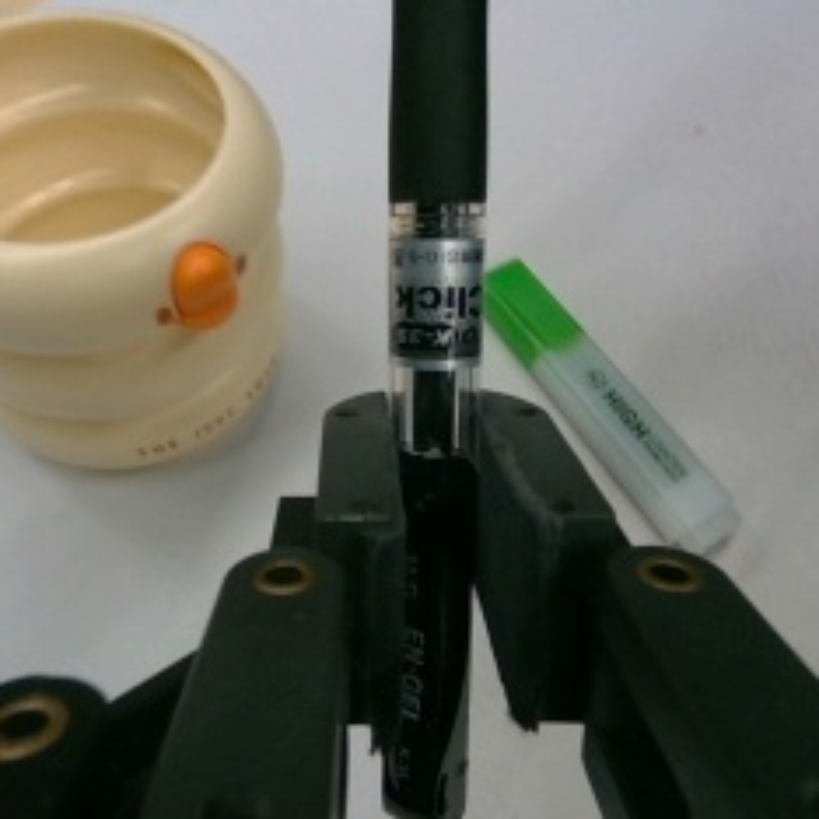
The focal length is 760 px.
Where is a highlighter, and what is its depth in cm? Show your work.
Location: (670, 481)
Opposite edges: (493, 268), (719, 545)
Size in pixels = sqrt((719 - 493)^2 + (545 - 268)^2) = 357 px
True size ≈ 12.0 cm
Depth = focal length * true size / size in pixels = 760 * 12.0 / 357 = 25.5 cm
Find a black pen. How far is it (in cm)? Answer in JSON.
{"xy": [435, 113], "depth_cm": 8.9}
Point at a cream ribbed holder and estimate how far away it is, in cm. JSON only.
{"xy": [71, 173], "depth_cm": 22.2}
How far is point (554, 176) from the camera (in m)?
0.32
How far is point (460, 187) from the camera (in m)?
0.09
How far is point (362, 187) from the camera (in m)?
0.31
